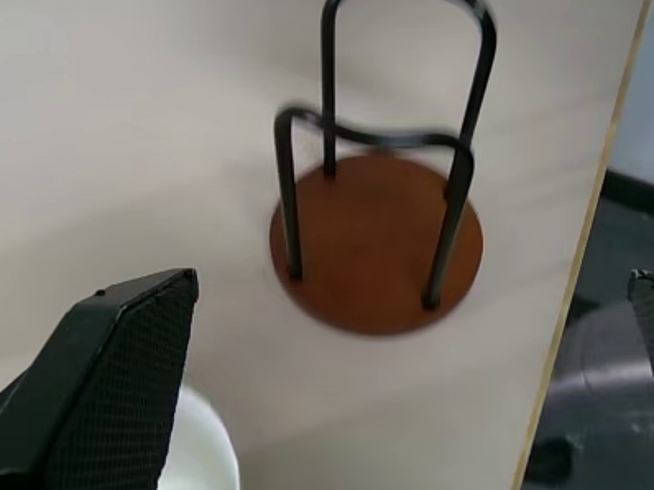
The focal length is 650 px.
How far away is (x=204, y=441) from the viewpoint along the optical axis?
0.202 m

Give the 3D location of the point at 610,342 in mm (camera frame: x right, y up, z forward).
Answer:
(215, -75, 485)

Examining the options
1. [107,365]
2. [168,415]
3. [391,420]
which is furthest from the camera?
[391,420]

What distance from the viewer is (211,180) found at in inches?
13.81

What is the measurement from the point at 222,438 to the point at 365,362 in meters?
0.117

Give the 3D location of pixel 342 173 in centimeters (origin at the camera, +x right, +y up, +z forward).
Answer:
(0.8, 3.8, 34.3)

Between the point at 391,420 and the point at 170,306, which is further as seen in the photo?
the point at 391,420

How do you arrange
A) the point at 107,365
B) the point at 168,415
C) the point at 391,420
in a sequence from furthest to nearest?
the point at 391,420 > the point at 168,415 > the point at 107,365

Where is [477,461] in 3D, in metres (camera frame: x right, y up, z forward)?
(0.065, -0.093, 0.277)

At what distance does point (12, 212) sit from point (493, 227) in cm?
25.2

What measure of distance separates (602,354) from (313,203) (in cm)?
28.6

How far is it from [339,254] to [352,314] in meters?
0.033

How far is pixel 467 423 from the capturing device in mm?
285

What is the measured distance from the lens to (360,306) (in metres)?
0.304

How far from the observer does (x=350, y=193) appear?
13.25 inches

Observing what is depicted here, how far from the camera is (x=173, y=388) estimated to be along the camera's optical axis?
9.5cm

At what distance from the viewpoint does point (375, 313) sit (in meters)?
0.302

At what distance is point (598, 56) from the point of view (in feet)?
1.306

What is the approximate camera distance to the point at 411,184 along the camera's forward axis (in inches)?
13.32

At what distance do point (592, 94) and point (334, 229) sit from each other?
7.27 inches

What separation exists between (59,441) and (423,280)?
25.8 centimetres

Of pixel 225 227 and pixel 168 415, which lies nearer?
pixel 168 415
